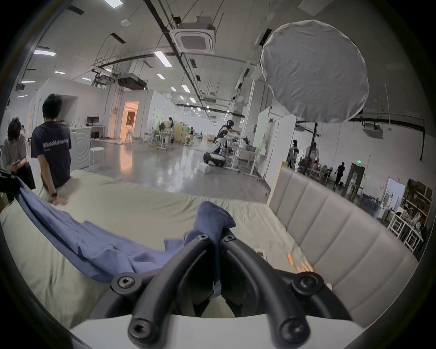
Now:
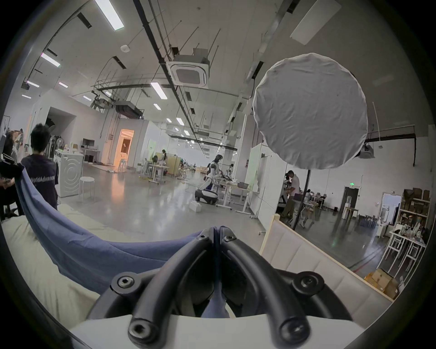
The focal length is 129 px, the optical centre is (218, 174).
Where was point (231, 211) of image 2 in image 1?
[238, 173]
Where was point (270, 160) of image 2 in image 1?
[278, 125]
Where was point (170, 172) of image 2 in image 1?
[177, 140]
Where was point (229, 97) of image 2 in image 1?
[236, 63]
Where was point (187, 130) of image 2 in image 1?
[193, 97]
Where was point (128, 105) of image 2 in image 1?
[131, 77]
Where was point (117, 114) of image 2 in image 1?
[120, 88]
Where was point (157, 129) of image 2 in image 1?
[163, 98]
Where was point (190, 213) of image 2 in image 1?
[199, 174]
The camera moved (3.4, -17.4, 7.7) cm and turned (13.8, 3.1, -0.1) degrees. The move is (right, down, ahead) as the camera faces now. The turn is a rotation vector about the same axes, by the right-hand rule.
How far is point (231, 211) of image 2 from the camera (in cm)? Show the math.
In image 1: (238, 173)
Lens distortion: small
Corrected for the turn = (238, 173) rotated by (-13.8, -3.1, 0.1) degrees = (231, 205)
Disparity in y = 205 - 211 = -6 px, too small to triangulate
Estimated depth ≈ 362.4 cm
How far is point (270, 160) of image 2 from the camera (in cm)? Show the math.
In image 1: (278, 125)
Lens distortion: too large to triangulate
Estimated depth ≈ 324.0 cm
